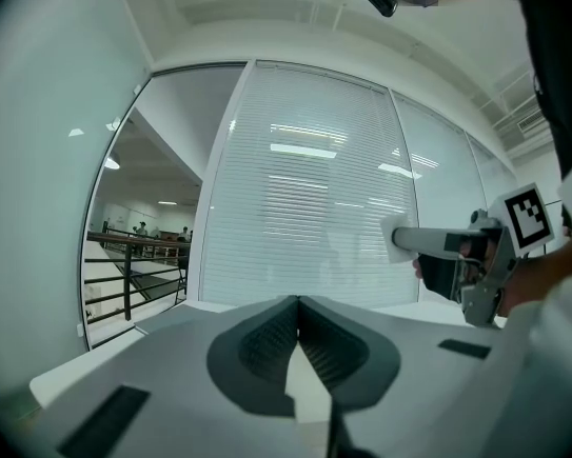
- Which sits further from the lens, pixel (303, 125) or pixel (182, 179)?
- Pixel (182, 179), by depth.
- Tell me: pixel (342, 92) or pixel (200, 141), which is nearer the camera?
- The closer one is pixel (342, 92).
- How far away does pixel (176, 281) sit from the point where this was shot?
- 7.4 ft from the camera.
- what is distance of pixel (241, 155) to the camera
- Somewhere near 2.3 ft.
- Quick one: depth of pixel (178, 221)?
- About 9.4 ft.
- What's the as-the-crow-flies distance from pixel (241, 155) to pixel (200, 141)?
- Roughly 7.3 ft.
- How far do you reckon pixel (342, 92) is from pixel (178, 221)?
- About 10.9 ft, straight-line.
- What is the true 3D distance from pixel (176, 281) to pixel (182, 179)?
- About 6.5 ft.
